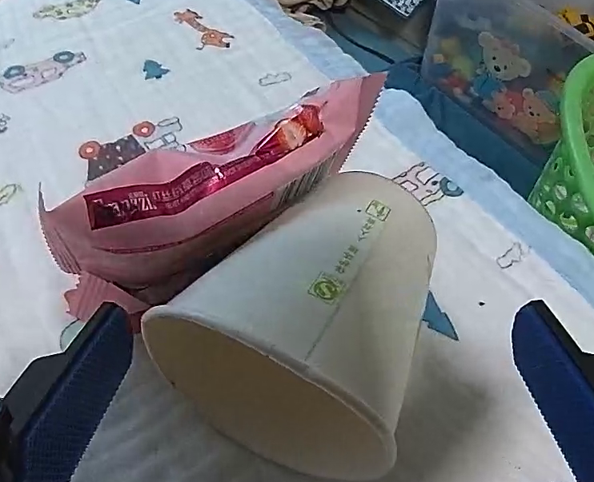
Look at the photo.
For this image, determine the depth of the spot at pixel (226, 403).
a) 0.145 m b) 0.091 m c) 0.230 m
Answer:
a) 0.145 m
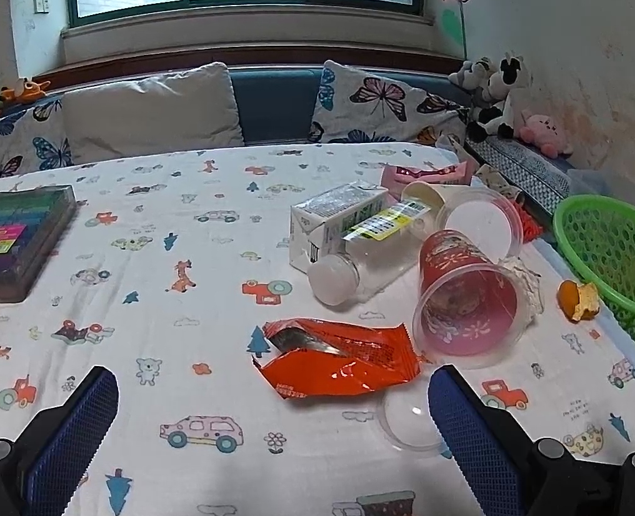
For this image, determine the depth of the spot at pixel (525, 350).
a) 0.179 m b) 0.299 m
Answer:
b) 0.299 m
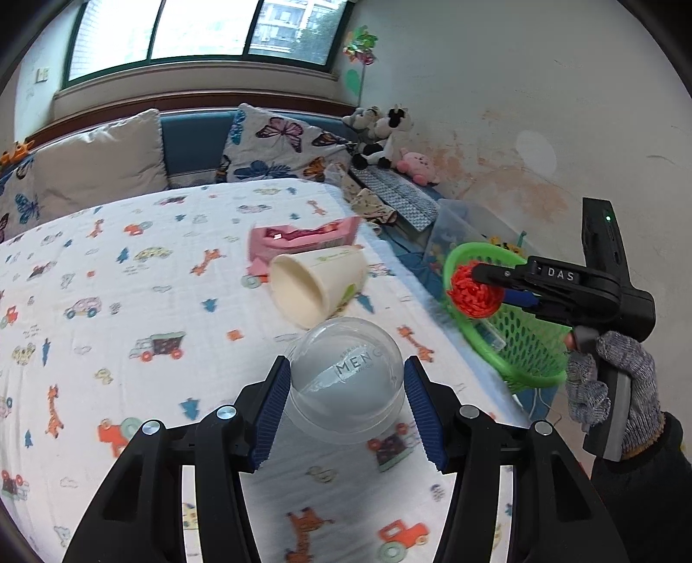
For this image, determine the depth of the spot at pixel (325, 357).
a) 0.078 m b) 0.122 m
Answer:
b) 0.122 m
